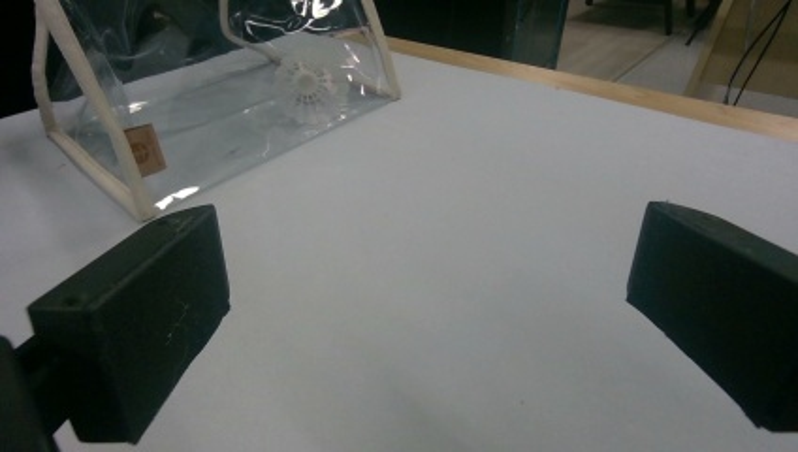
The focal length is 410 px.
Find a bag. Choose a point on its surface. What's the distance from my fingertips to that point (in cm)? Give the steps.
Where the fingertips would meet: at (430, 249), depth ≈ 11.2 cm
Bag: at (189, 87), depth ≈ 44.6 cm
Ahead = object depth - fingertip depth = 44.6 - 11.2 = 33.4 cm
Right of the fingertips ≈ -23.8 cm
Down from the fingertips ≈ -15.8 cm
Distance = sqrt(ahead^2 + right^2 + down^2) = sqrt(33.4^2 + (-23.8)^2 + (-15.8)^2) = 44.0 cm
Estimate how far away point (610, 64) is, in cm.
231.6
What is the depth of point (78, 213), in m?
0.279
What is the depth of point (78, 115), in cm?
37.8
